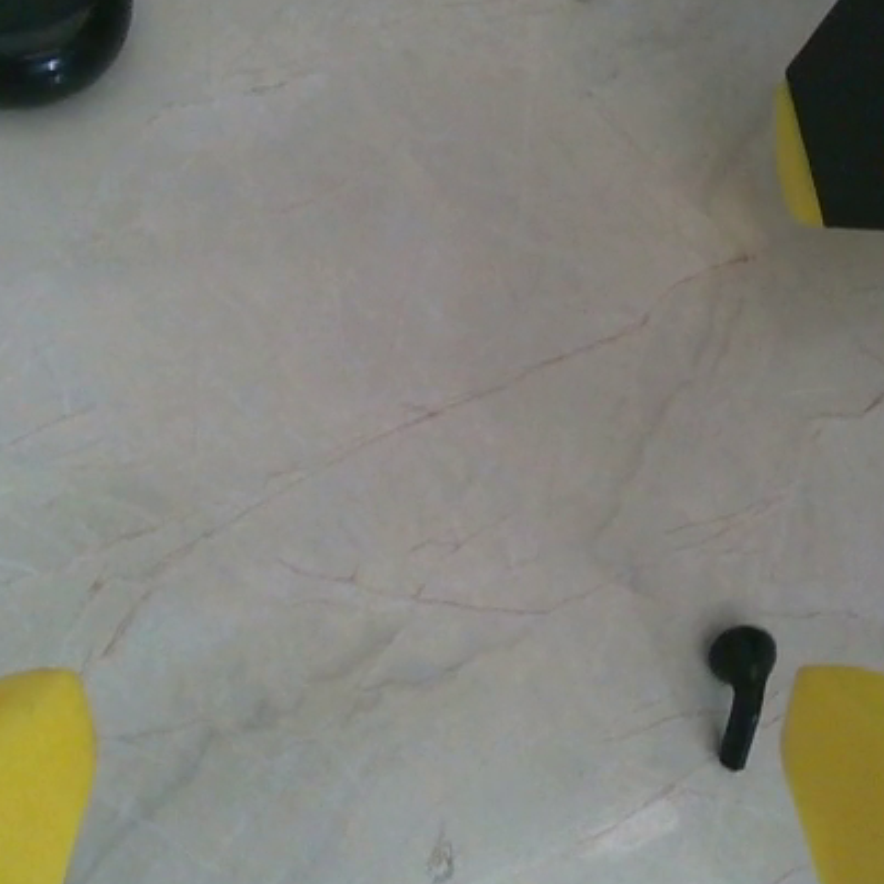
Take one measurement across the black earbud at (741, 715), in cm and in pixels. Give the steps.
Physical size ≈ 3.2 cm
Edges: (741, 626), (741, 768)
Size in pixels = 768 − 626 = 142 px
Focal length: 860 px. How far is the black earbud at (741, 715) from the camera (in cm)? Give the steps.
Distance = focal length × physical size / size in pixels = 860 × 3.2 / 142 = 19.4 cm
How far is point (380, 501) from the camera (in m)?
0.183
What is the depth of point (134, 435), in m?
0.169
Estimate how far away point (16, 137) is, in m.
0.171
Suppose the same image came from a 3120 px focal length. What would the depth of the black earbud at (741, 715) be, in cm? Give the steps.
Distance = focal length × physical size / size in pixels = 3120 × 3.2 / 142 = 70.3 cm
